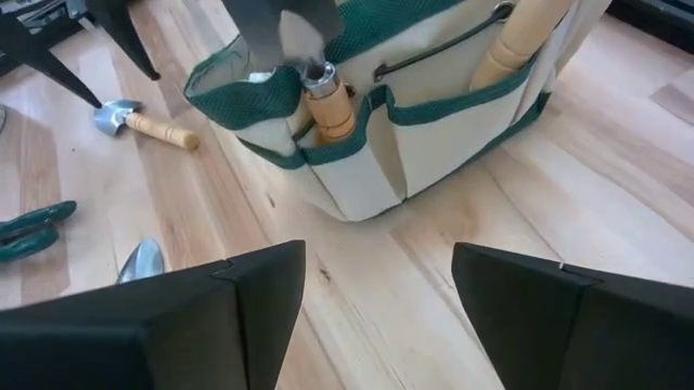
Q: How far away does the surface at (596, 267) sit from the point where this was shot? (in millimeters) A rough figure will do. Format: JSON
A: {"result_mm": 201}
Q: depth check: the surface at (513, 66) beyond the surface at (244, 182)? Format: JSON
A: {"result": false}
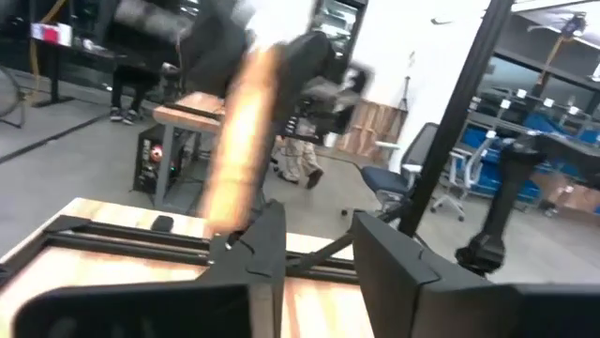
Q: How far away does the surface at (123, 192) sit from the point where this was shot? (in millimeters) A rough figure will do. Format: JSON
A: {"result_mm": 2347}
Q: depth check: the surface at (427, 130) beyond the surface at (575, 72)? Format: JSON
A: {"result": false}
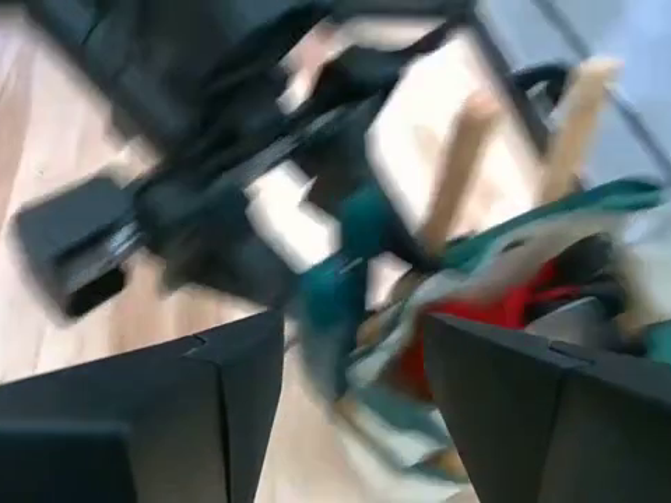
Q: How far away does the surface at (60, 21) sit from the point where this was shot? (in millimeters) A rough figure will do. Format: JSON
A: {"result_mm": 173}
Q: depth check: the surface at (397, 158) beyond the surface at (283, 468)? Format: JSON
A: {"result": true}
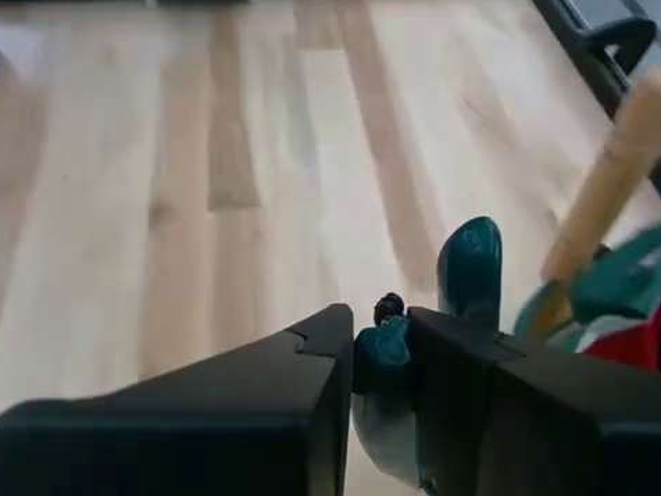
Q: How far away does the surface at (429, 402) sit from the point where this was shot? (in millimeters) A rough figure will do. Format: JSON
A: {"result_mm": 82}
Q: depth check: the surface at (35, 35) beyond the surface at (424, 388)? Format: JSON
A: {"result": true}
